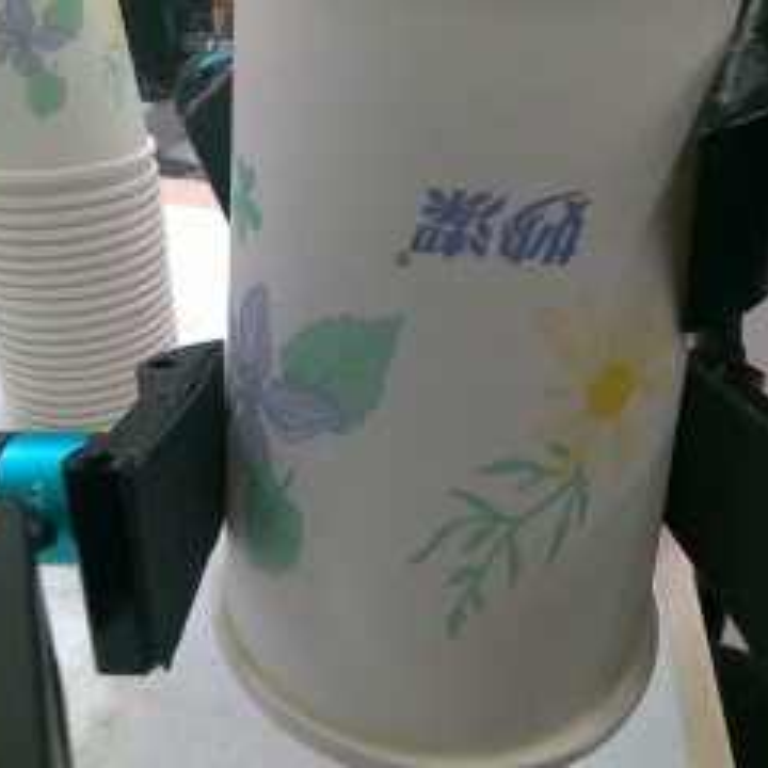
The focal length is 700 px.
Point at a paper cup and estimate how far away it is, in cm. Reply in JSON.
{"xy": [456, 344], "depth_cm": 6.9}
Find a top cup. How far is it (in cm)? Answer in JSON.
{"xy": [27, 56], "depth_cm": 20.7}
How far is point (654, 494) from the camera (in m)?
0.082
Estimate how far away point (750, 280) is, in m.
0.068
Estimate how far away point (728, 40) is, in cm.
6.2
